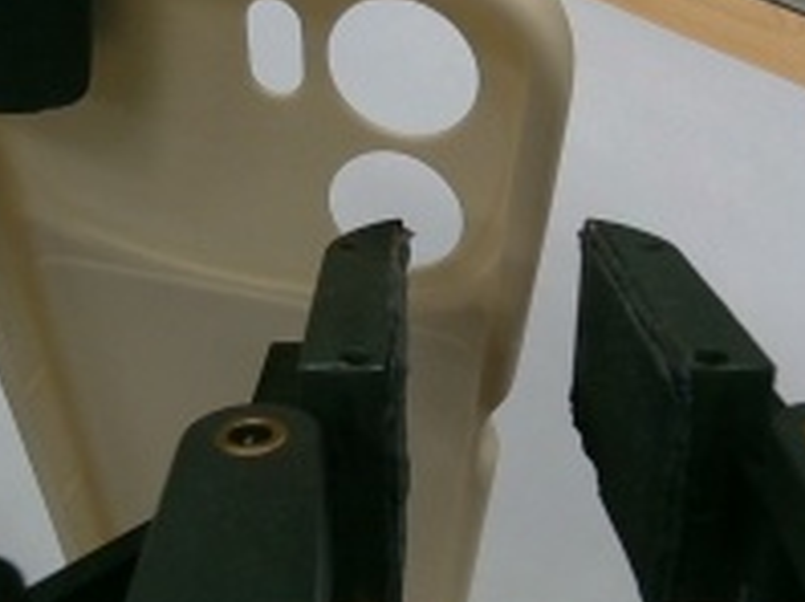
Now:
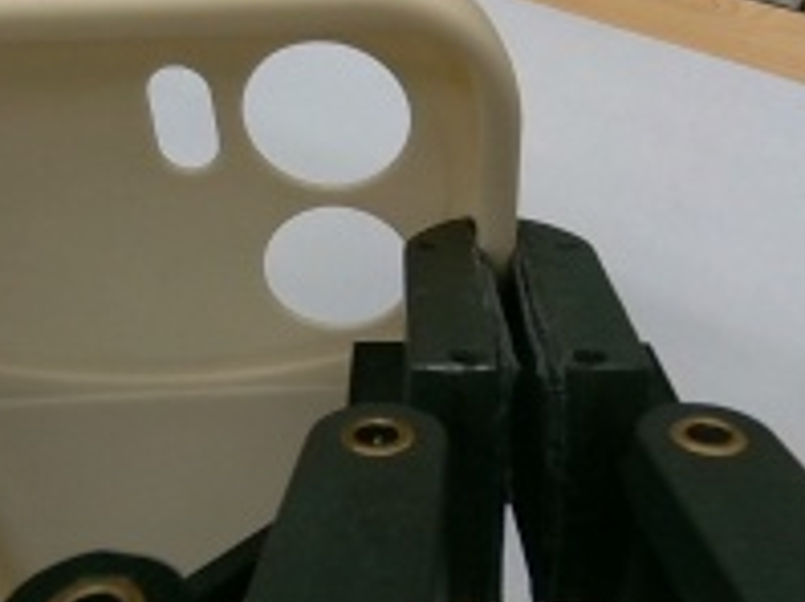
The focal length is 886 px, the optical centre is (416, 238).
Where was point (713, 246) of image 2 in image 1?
[764, 265]
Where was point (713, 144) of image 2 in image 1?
[771, 163]
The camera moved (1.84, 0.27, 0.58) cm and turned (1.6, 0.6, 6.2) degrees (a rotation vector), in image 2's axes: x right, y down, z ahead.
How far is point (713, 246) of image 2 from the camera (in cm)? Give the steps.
In image 1: (764, 265)
Lens distortion: small
With the camera's turn undone = (764, 265) rotated by (-1.6, -0.6, -6.2) degrees = (756, 252)
Shift in x = 756 − 713 = 43 px
Pixels from centre = 756 − 416 = 340 px
Depth = (focal length × move right − pixels from centre × move ahead) / shift = (886 × 1.84 − 340 × 0.58) / 43 = (1630.24 − 197.2) / 43 = 1433.04 / 43 = 33.3 cm
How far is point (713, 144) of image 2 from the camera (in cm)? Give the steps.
In image 1: (771, 163)
Lens distortion: small
With the camera's turn undone = (771, 163) rotated by (-1.6, -0.6, -6.2) degrees = (751, 151)
Shift in x = 751 − 713 = 38 px
Pixels from centre = 751 − 416 = 335 px
Depth = (focal length × move right − pixels from centre × move ahead) / shift = (886 × 1.84 − 335 × 0.58) / 38 = (1630.24 − 194.3) / 38 = 1435.94 / 38 = 37.8 cm
